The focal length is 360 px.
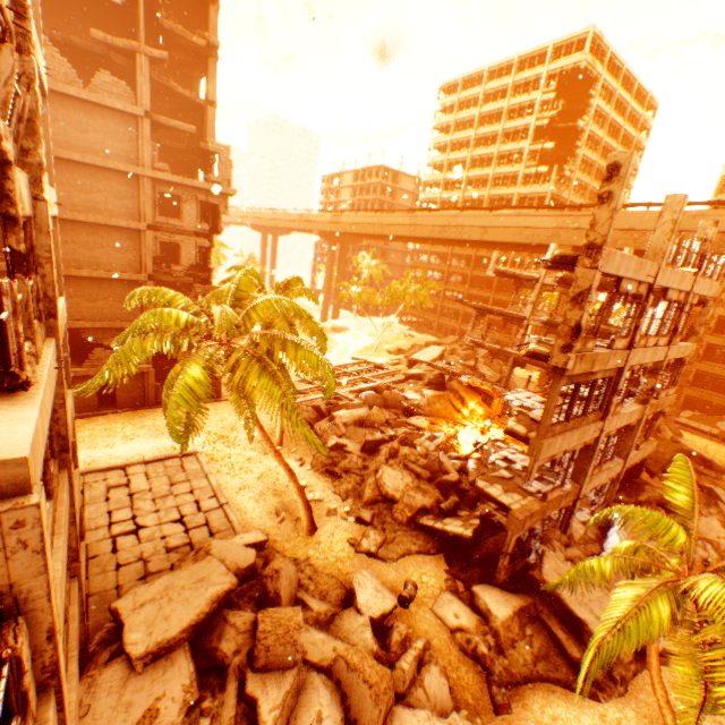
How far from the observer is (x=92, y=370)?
2316 centimetres

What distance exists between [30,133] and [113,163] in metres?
18.3

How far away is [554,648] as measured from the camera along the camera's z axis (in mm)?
12305

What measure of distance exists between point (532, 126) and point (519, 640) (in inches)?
2331

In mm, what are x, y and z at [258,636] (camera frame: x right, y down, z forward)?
(-2600, 6863, 9094)

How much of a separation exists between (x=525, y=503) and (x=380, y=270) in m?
66.6

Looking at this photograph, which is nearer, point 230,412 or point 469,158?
point 230,412

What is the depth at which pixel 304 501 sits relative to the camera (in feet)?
51.0

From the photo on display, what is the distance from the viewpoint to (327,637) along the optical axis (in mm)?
10820

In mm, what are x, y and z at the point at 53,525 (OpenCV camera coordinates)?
(-5372, 2829, 6309)

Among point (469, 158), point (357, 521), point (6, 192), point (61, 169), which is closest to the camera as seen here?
point (6, 192)

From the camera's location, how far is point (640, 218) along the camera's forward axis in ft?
94.0

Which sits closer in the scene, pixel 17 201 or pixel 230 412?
pixel 17 201

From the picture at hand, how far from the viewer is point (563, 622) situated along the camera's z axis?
1261 centimetres

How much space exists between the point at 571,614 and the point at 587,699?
223cm

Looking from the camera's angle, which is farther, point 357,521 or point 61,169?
point 61,169

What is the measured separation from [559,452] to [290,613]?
10323 mm

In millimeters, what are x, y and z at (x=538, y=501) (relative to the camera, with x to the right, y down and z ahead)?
(6765, 5329, 13922)

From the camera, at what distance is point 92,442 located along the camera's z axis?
21.3 m

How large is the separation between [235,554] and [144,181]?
856 inches

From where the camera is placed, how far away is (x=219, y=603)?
33.1ft

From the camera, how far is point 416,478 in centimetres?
1908

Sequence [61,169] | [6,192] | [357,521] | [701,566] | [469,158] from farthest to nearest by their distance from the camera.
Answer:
[469,158], [61,169], [357,521], [701,566], [6,192]
